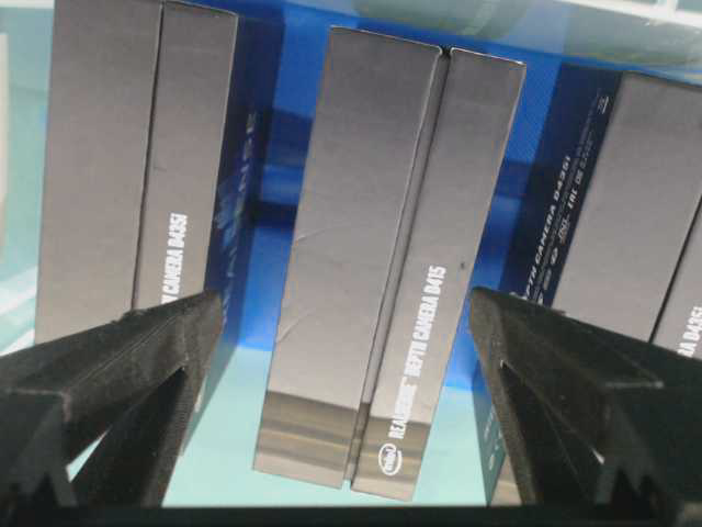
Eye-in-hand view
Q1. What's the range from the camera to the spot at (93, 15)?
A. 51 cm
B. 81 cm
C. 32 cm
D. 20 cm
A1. D

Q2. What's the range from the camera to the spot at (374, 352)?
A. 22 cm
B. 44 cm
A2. A

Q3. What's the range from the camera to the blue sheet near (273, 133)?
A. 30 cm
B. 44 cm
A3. A

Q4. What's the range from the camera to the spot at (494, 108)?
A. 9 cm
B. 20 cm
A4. B

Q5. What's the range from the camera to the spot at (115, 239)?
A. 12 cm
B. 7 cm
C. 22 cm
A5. C

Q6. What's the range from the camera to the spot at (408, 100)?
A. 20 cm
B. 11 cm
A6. A

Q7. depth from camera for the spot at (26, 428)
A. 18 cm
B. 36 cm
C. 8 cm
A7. C

